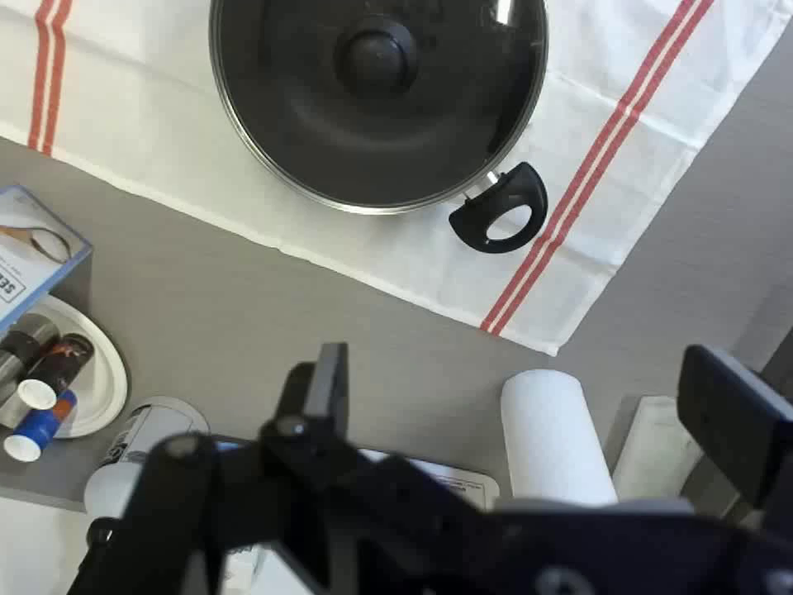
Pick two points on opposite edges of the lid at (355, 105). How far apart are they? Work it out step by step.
Physical size ≈ 23.6 cm
Endpoints: (227, 105), (533, 105)
Apparent size = 533 - 227 = 306 px
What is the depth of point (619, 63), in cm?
52.9
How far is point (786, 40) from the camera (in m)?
0.51
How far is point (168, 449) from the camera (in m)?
0.11
